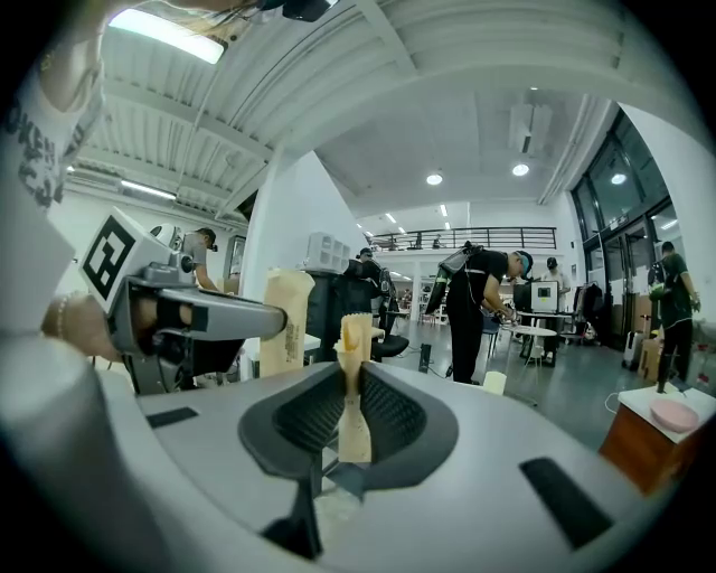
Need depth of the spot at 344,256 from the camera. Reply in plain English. 3.58 metres or so.
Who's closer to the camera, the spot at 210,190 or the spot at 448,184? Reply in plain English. The spot at 210,190 sits closer.
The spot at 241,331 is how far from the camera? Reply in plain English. Depth: 0.12 metres.
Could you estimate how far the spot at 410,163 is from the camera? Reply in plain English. Approximately 5.06 metres.
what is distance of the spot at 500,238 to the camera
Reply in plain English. 4.63 metres, roughly.
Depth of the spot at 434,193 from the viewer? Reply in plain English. That's 5.84 metres.
